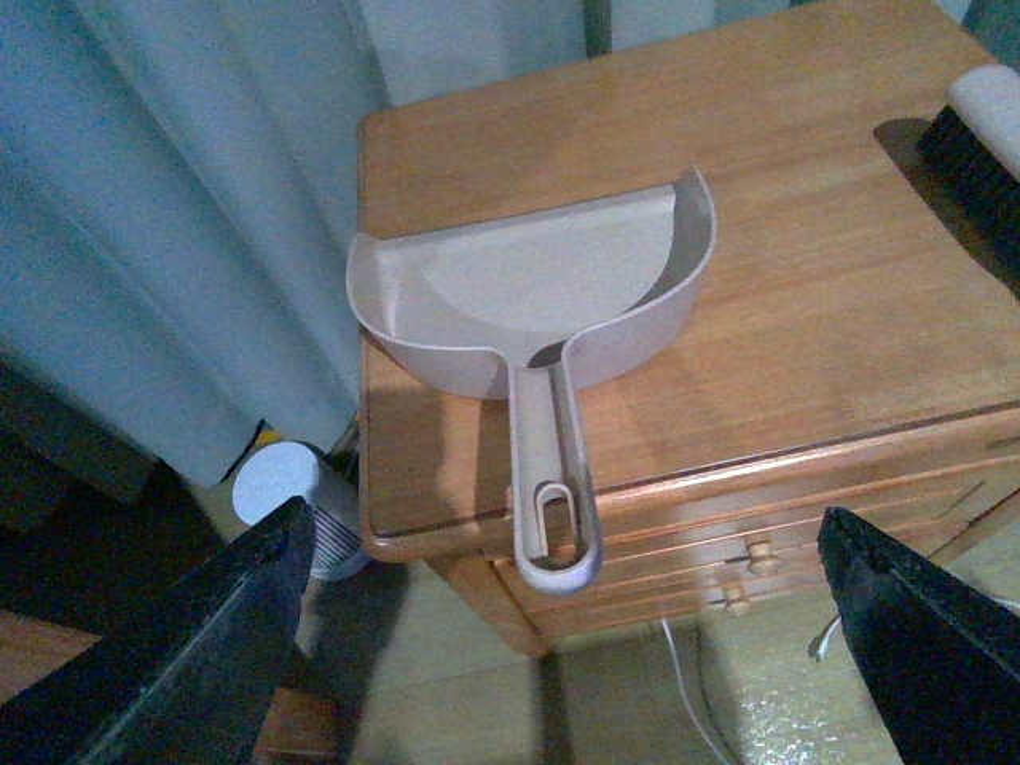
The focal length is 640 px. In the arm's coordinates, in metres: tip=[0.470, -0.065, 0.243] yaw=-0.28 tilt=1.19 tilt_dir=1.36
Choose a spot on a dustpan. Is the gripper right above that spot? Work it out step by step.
Dustpan: pixel (536, 295)
Where the gripper would land: (605, 750)
Offset right in the picture ≈ -0.023 m
Offset up in the picture ≈ 0.258 m
Picture right, in the arm's axes = (cos(yaw), sin(yaw)) = (cos(-0.28), sin(-0.28)) = (0.961, -0.276)
Picture up, in the arm's axes = (-sin(yaw), cos(yaw)) = (0.276, 0.961)
Move = offset right × picture right + offset up × picture up = -0.023 × (0.961, -0.276) + 0.258 × (0.276, 0.961) = (0.049, 0.254) m
Target = tip + move = (0.470, -0.065) + (0.049, 0.254) = (0.519, 0.189) m
Length of the move = √(0.049² + 0.254²) = 0.259 m
Lined up (within 0.02 m)? 0.259 ≥ 0.02, so no
